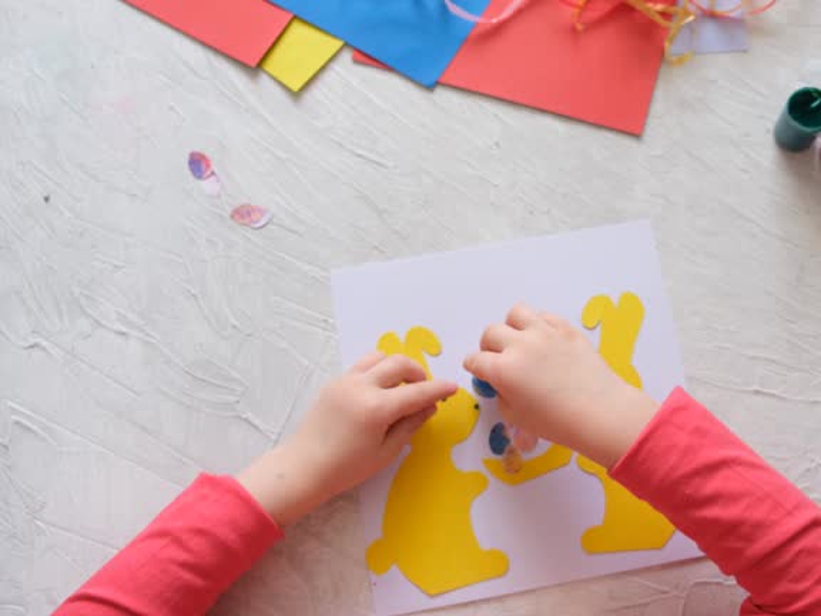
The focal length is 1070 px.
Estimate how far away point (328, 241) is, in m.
0.632
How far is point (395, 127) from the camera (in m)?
0.647
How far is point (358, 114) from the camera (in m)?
0.649
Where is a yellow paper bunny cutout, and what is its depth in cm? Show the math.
Pixel: (434, 495)
Opposite edges: (425, 330), (439, 592)
Apparent size = sqrt((439 - 425)^2 + (592 - 330)^2) = 262 px
Actual size ≈ 14.7 cm
Depth = focal length * actual size / apparent size = 1070 * 14.7 / 262 = 60.0 cm
